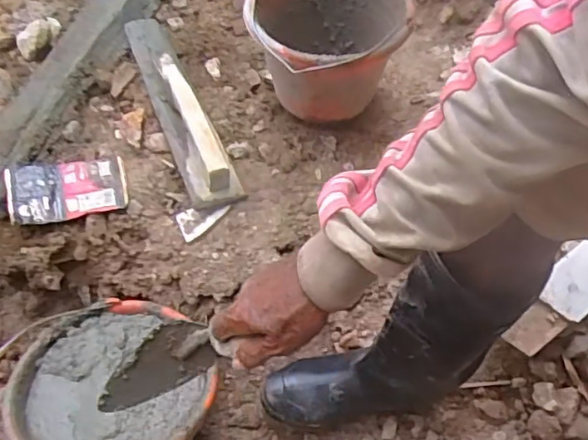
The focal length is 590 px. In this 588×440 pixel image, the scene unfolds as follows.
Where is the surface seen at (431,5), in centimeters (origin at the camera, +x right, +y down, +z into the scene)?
(30.7, -48.1, 131.1)

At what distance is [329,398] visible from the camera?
0.78m

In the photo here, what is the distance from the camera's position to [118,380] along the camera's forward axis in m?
0.56

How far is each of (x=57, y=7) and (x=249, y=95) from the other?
1.470ft

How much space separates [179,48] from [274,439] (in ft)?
2.16

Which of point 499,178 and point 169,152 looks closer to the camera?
point 499,178

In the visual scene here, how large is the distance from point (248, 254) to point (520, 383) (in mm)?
431

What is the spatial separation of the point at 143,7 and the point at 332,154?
0.49 meters

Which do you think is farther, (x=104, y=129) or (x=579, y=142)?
(x=104, y=129)

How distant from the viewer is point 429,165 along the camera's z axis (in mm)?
399

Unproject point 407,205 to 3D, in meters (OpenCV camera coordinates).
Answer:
(0.080, -0.010, 0.415)

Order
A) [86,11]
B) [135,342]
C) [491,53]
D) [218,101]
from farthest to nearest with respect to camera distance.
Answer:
[86,11] → [218,101] → [135,342] → [491,53]

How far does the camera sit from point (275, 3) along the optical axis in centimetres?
94.5

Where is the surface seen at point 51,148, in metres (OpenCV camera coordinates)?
(-0.377, -0.112, 0.916)

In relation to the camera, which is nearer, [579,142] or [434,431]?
[579,142]

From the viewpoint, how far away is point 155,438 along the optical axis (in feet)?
2.29

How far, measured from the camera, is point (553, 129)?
0.36 metres

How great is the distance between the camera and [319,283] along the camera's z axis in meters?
0.45

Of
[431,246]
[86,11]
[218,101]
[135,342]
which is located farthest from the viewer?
[86,11]

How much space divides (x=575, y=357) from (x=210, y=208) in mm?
558

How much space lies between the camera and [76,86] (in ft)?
3.21

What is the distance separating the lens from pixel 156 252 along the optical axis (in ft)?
2.80

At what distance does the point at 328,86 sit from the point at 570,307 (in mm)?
446
